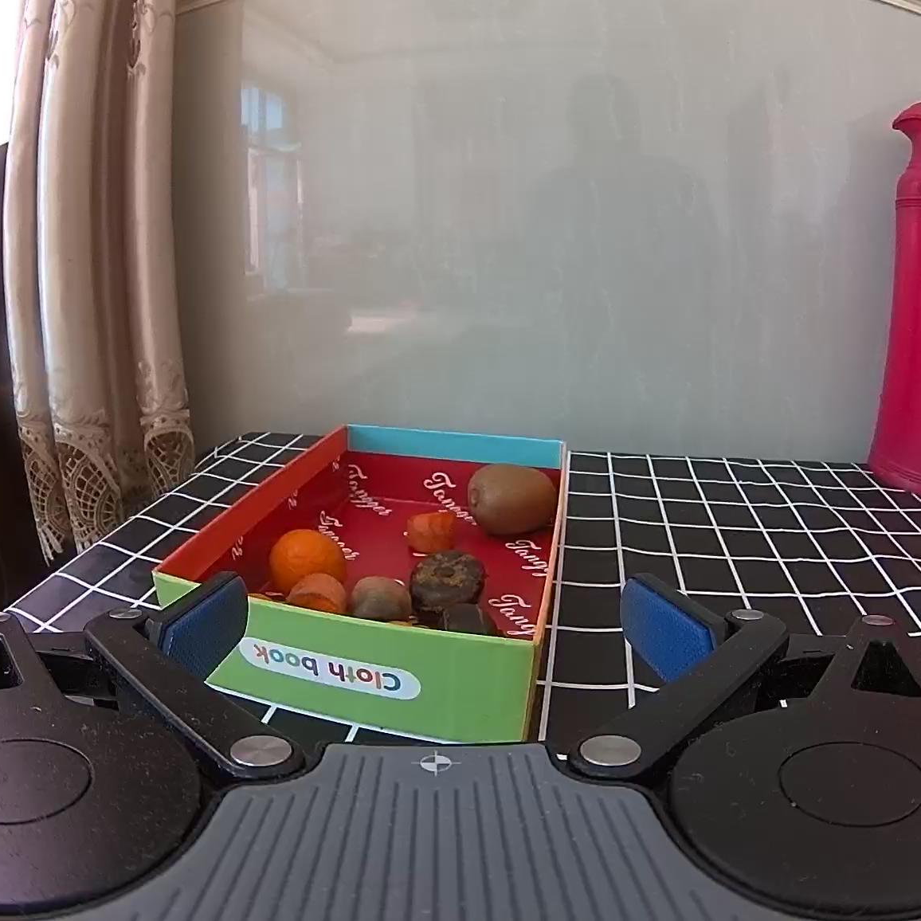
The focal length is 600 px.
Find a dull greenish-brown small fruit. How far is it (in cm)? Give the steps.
Pixel: (381, 599)
Opposite edges: (351, 595), (410, 602)
Size in the image = sqrt((410 - 351)^2 + (602 - 595)^2) = 59 px
True size: about 2.9 cm
Distance from the camera = focal length * true size / size in the image = 600 * 2.9 / 59 = 29.5 cm
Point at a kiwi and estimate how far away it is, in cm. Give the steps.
Pixel: (509, 498)
Opposite edges: (468, 500), (557, 500)
Size in the image = 557 - 468 = 89 px
True size: about 6.0 cm
Distance from the camera = focal length * true size / size in the image = 600 * 6.0 / 89 = 40.4 cm
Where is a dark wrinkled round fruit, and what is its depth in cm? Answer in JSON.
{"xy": [447, 577], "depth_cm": 30.4}
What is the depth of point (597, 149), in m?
0.53
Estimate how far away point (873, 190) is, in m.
0.47
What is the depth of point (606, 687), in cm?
25.4
